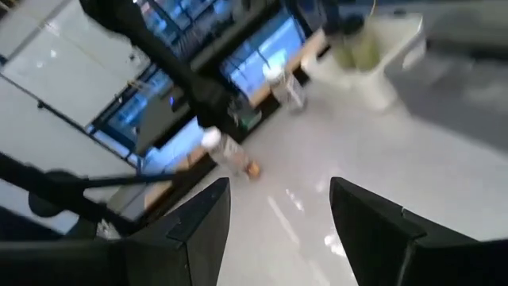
What's the remaining forward stroke to the jar at (226, 152)? Reply in plain English. 37.5 cm from the fingertips.
Could you work out how far sideways the hand must move to line up with the jar at (226, 152)? Reply in plain English. From here, 7.7 cm to the left.
